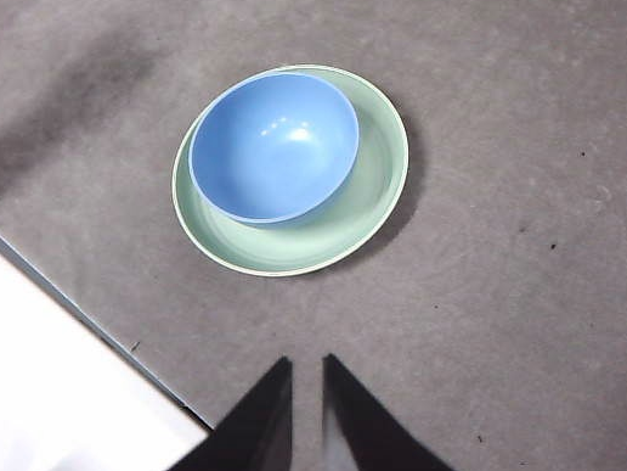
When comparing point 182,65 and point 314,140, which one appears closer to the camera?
point 314,140

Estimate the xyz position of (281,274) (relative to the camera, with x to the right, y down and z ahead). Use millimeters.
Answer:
(-24, 29, 410)

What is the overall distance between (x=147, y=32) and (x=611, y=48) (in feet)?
1.458

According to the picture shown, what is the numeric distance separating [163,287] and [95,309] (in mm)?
61

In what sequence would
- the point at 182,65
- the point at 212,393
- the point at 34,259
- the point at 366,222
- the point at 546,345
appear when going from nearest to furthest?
the point at 546,345 < the point at 212,393 < the point at 366,222 < the point at 34,259 < the point at 182,65

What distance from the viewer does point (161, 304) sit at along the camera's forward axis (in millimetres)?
449

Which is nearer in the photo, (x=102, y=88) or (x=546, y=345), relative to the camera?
(x=546, y=345)

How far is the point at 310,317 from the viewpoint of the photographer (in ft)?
1.379

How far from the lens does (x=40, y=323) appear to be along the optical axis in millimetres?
463

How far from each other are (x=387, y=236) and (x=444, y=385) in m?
0.121

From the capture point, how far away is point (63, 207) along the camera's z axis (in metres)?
0.509

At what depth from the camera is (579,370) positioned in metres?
0.369

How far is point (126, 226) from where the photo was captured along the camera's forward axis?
487 mm

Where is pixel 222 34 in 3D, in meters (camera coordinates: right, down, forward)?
(-0.092, -0.204, 0.561)

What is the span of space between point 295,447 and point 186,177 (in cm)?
25.0

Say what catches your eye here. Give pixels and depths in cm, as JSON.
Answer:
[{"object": "plate", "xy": [378, 190], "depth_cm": 44.6}, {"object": "bowl", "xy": [274, 145], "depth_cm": 47.0}]

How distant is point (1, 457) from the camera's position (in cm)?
42.0

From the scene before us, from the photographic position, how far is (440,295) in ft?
1.335
